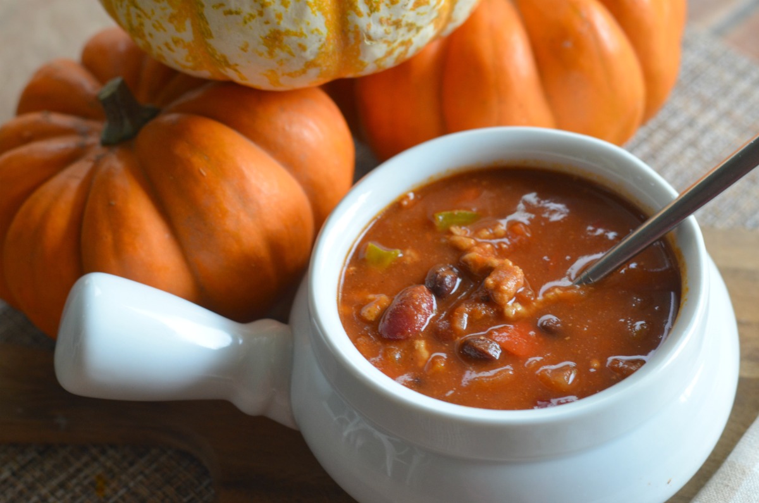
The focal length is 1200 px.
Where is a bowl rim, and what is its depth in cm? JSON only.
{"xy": [472, 415], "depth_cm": 30.9}
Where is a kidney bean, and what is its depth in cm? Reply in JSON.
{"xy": [407, 313], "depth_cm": 34.4}
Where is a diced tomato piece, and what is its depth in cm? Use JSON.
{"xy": [517, 339], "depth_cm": 33.9}
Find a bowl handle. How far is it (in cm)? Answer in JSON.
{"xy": [168, 350], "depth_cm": 34.4}
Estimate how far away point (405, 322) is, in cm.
34.3
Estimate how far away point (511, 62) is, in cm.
42.9
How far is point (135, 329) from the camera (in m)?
0.340
